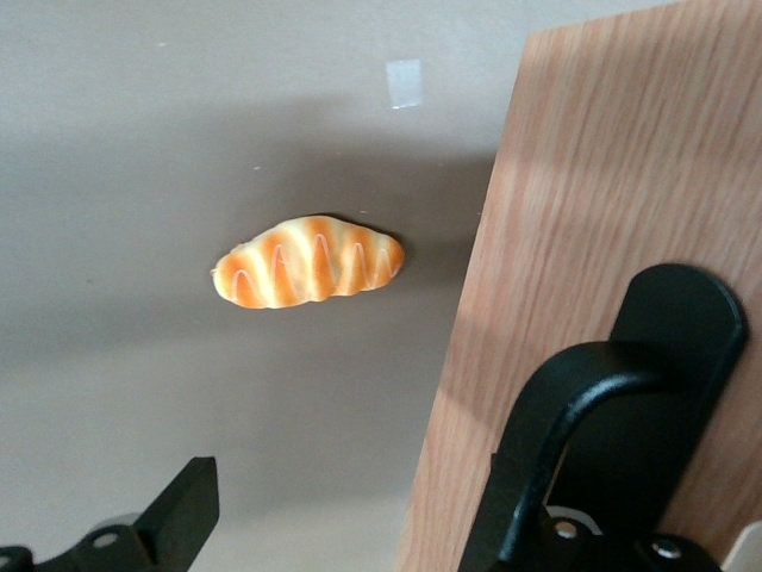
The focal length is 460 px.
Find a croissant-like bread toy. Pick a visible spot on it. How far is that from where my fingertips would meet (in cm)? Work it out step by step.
Where the fingertips would meet: pixel (350, 441), depth ≈ 16.3 cm
Croissant-like bread toy: pixel (311, 259), depth ≈ 31.2 cm
Forward = object depth - fingertip depth = 31.2 - 16.3 = 14.9 cm
Right of the fingertips ≈ -3.7 cm
Down from the fingertips ≈ -7.5 cm
Straight-line distance = sqrt(forward^2 + right^2 + down^2) = sqrt(14.9^2 + (-3.7)^2 + (-7.5)^2) = 17.1 cm
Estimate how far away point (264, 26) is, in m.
0.288
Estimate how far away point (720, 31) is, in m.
0.103
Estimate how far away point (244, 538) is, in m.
0.433
